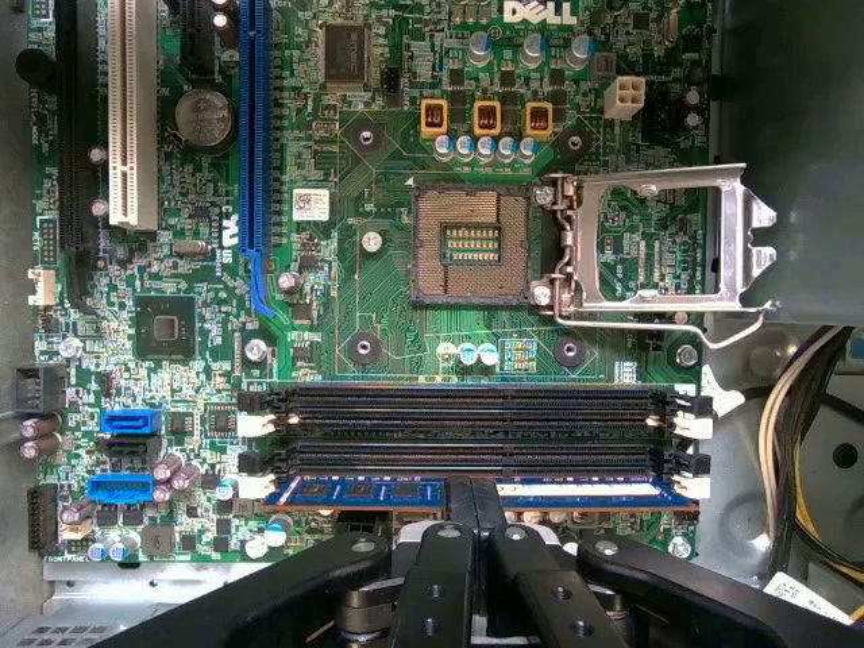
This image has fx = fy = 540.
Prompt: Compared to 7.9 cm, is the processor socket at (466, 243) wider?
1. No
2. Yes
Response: 1. No

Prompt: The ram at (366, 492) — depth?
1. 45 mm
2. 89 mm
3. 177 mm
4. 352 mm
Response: 3. 177 mm

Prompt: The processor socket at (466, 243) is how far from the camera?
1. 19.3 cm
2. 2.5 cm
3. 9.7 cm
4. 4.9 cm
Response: 1. 19.3 cm

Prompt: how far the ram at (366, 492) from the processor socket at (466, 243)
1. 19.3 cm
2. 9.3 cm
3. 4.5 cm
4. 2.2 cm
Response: 2. 9.3 cm

